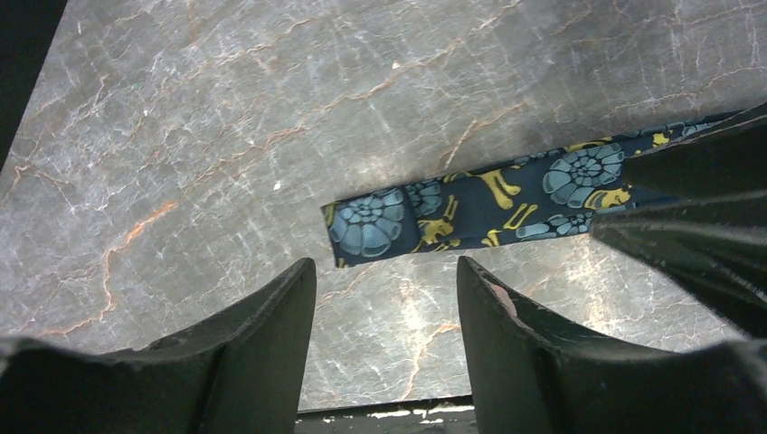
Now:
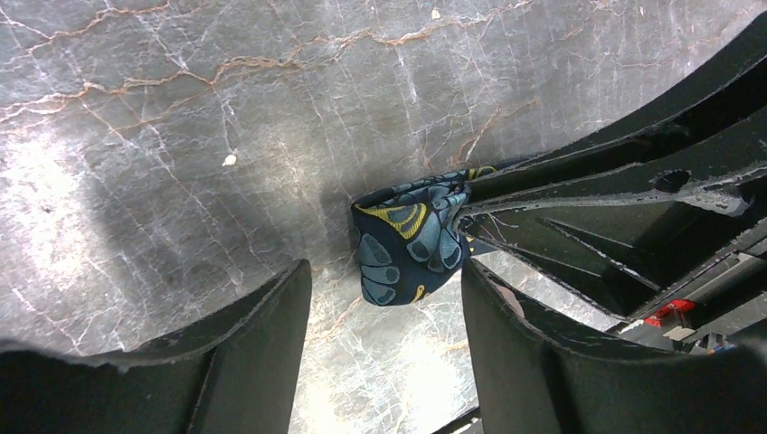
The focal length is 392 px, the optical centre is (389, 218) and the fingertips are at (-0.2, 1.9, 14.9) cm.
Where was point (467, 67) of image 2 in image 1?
[433, 94]
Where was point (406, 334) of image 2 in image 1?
[408, 306]
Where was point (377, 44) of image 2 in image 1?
[352, 101]
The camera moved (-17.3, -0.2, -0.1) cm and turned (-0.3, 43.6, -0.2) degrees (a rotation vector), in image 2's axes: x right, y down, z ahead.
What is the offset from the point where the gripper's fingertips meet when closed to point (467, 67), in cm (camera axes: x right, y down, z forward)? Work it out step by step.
Match in image 1: (433, 94)
Lens distortion: small
With the camera's turn undone = (433, 94) rotated by (0.3, -43.6, 0.2) degrees = (92, 60)
Shift in x = 92 - 467 = -375 px
Pixels from centre = 92 - 389 = -297 px
Depth = (focal length × move right - pixels from centre × move ahead) / shift = (392 × (-17.3) - (-297) × (-0.1)) / (-375) = (-6781.6 - 29.7) / (-375) = -6811.3 / (-375) = 18.2 cm
Right of the camera = (x - centre x) × depth / focal length = (467 - 389) × 18.2 / 392 = 3.6 cm
Down from the camera = (y - centre y) × depth / focal length = (67 - 218) × 18.2 / 392 = -7.0 cm
Offset = (right, down, depth) - fingertips = (3.6, -7.0, 18.2) - (-0.2, 1.9, 14.9) = (3.8, -8.9, 3.3) cm
If I closed now, would that point be between the fingertips? no
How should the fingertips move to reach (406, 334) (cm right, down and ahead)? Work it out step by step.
Match in image 1: (408, 306)
Lens distortion: small
With the camera's turn undone = (408, 306) rotated by (0.3, -43.6, 0.2) degrees = (50, 331)
Shift in x = 50 - 406 = -356 px
Pixels from centre = 50 - 389 = -339 px
Depth = (focal length × move right - pixels from centre × move ahead) / shift = (392 × (-17.3) - (-339) × (-0.1)) / (-356) = (-6781.6 - 33.9) / (-356) = -6815.5 / (-356) = 19.1 cm
Right of the camera = (x - centre x) × depth / focal length = (406 - 389) × 19.1 / 392 = 0.8 cm
Down from the camera = (y - centre y) × depth / focal length = (334 - 218) × 19.1 / 392 = 5.7 cm
Offset = (right, down, depth) - fingertips = (0.8, 5.7, 19.1) - (-0.2, 1.9, 14.9) = (1.0, 3.8, 4.2) cm
If I closed now, would that point be between the fingertips? no
